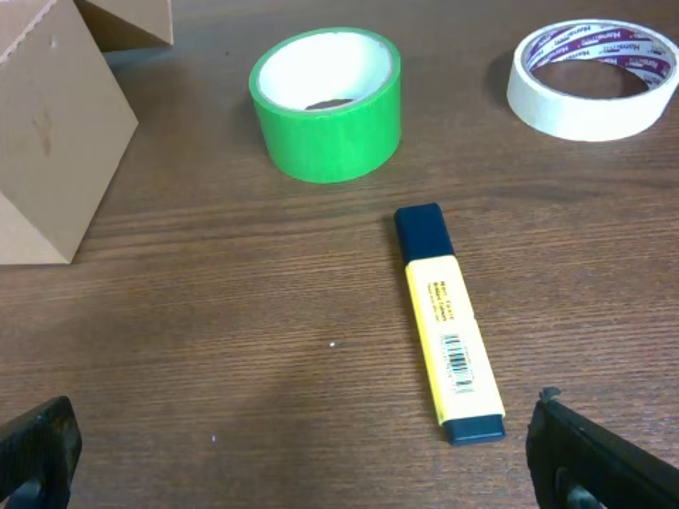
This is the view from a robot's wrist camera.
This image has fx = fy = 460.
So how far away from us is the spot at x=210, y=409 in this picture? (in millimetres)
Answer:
208 mm
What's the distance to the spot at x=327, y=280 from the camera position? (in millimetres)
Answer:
243 mm
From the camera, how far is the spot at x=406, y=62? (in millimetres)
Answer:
349 mm
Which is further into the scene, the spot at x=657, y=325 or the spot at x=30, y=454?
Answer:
The spot at x=657, y=325
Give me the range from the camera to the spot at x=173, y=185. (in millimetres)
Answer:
299 mm
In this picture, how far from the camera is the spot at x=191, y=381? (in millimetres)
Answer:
217 mm
